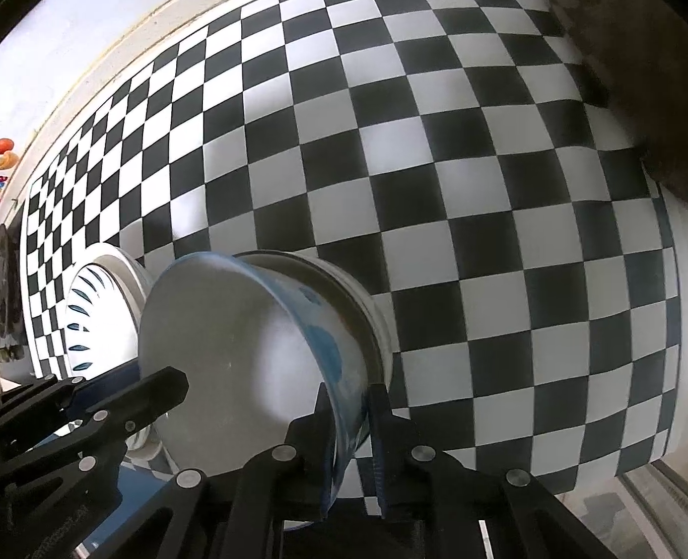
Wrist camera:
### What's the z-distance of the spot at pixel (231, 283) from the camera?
around 14.1 centimetres

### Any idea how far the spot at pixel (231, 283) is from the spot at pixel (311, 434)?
around 8.5 centimetres

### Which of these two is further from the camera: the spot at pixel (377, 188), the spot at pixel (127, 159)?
the spot at pixel (127, 159)

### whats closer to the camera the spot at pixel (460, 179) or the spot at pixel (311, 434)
the spot at pixel (311, 434)

